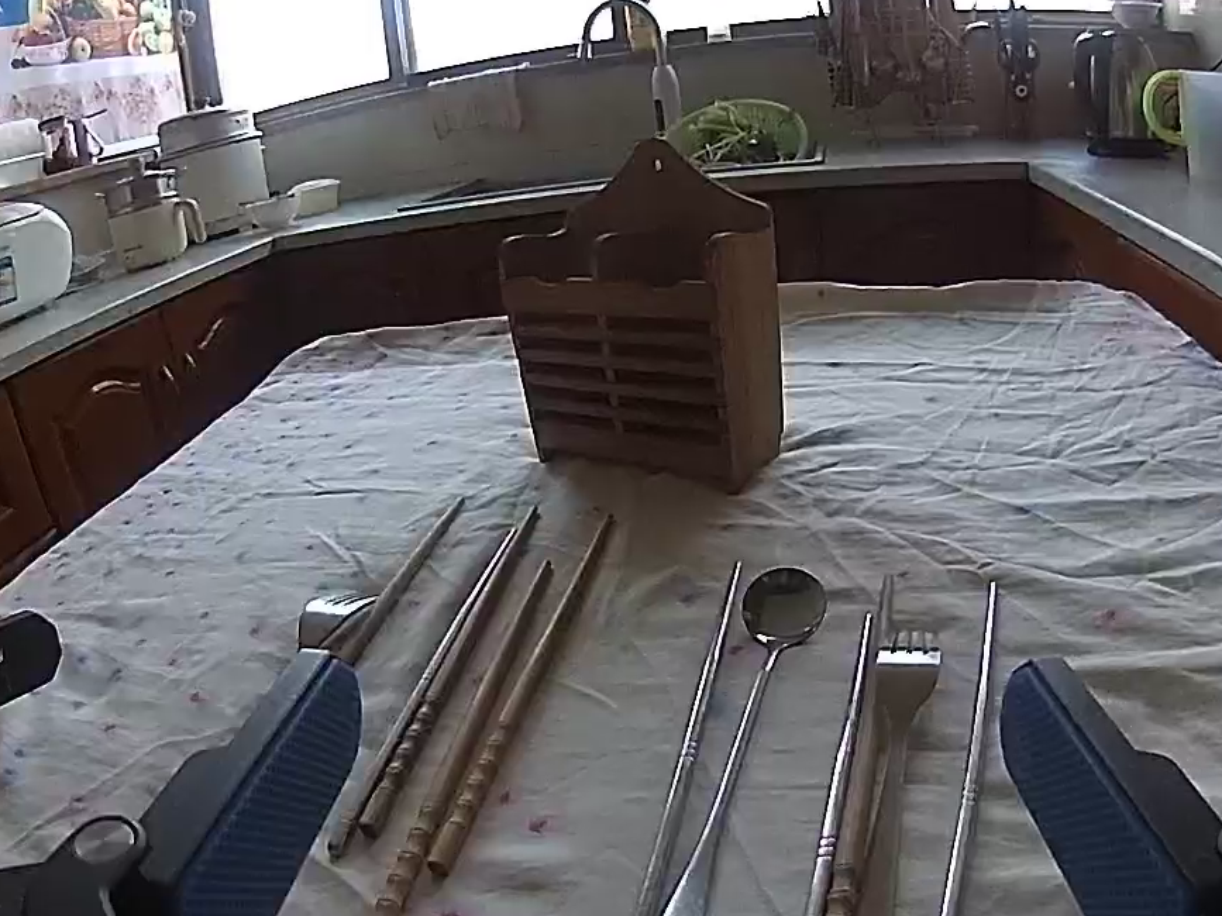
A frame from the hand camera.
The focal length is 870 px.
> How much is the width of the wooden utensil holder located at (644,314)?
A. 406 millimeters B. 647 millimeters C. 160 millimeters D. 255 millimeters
C.
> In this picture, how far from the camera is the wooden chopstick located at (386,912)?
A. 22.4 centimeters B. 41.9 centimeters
A.
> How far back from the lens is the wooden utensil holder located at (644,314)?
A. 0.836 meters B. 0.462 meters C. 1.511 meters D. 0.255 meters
B.
